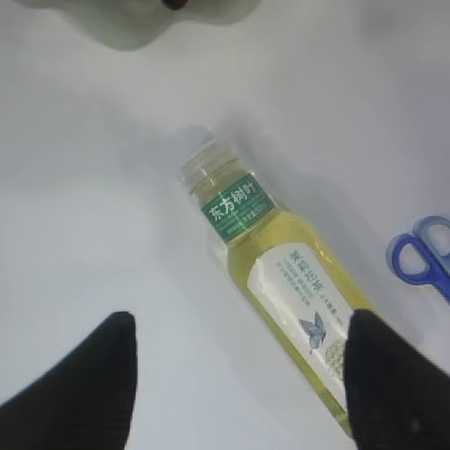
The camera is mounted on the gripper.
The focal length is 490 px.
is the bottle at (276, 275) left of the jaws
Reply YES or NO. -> NO
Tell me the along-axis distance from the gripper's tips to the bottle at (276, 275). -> about 15.6 centimeters
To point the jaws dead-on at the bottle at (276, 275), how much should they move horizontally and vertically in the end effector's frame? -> 2.3 centimeters right, 6.4 centimeters down
